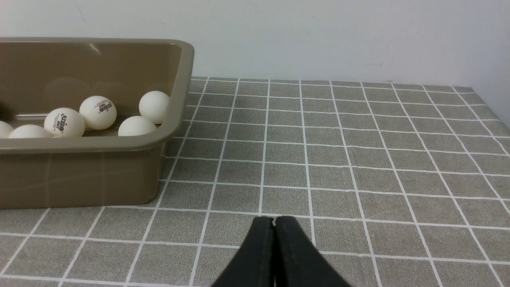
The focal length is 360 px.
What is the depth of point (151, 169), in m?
0.309
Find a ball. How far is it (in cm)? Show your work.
Pixel: (98, 111)
Edges: (90, 97), (107, 128)
Size in the image = √((107 − 90)² + (128 − 97)²) = 35 px
Real size ≈ 4.1 cm
Depth = focal length × real size ÷ size in the image = 360 × 4.1 ÷ 35 = 42.2 cm
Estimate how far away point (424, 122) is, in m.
0.482
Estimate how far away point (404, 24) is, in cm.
53.2
